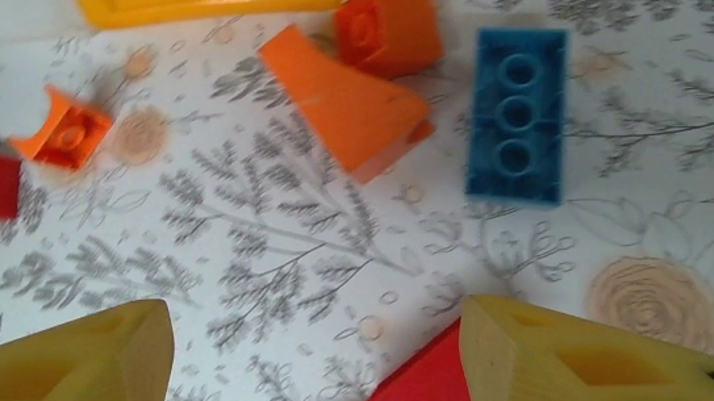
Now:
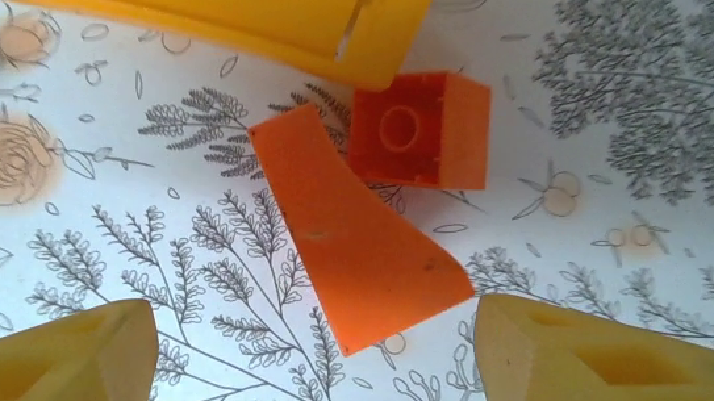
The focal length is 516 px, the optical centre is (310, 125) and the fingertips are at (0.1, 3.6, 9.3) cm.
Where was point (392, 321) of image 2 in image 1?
[374, 141]
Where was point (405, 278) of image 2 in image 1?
[375, 111]
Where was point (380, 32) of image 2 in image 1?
out of view
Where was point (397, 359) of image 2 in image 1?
[419, 206]
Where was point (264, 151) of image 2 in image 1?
[271, 59]
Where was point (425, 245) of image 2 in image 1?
[386, 87]
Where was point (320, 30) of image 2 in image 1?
out of view
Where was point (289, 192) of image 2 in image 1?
[290, 78]
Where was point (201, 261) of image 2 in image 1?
[264, 167]
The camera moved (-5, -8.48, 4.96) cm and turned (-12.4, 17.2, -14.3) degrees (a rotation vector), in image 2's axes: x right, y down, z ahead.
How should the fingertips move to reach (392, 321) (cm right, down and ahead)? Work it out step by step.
Same point in image 1: (374, 141)
Lens distortion: small
Without the rotation = (374, 141) rotated by (12.4, -17.2, 14.3) degrees = (227, 24)
Parallax in y = 24 - 321 = -297 px
Pixels from centre = 24 - 125 = -101 px
Depth = (focal length · move down - pixels from centre · move ahead) / parallax = (516 · (-8.48) - (-101) · 4.96) / (-297) = (-4375.68 - (-500.96)) / (-297) = -3874.72 / (-297) = 13.0 cm
Right of the camera = (x - centre x) · depth / focal length = (392 - 310) · 13.0 / 516 = 2.1 cm
Down from the camera = (y - centre y) · depth / focal length = (321 - 125) · 13.0 / 516 = 4.9 cm
From the fingertips = (right, down, depth) - fingertips = (2.1, 4.9, 13.0) - (0.1, 3.6, 9.3) = (2.0, 1.3, 3.7) cm
If I closed now, would that point be between the fingertips? no
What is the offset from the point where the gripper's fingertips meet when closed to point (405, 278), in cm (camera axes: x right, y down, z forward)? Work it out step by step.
Same point in image 1: (375, 111)
Lens distortion: small
Without the rotation = (375, 111) rotated by (12.4, -17.2, 14.3) degrees = (235, -6)
Parallax in y = -6 - 278 = -284 px
Pixels from centre = -6 - 125 = -131 px
Depth = (focal length · move down - pixels from centre · move ahead) / parallax = (516 · (-8.48) - (-131) · 4.96) / (-284) = (-4375.68 - (-649.76)) / (-284) = -3725.92 / (-284) = 13.1 cm
Right of the camera = (x - centre x) · depth / focal length = (405 - 310) · 13.1 / 516 = 2.4 cm
Down from the camera = (y - centre y) · depth / focal length = (278 - 125) · 13.1 / 516 = 3.9 cm
From the fingertips = (right, down, depth) - fingertips = (2.4, 3.9, 13.1) - (0.1, 3.6, 9.3) = (2.3, 0.3, 3.8) cm
If I closed now, would that point be between the fingertips? no
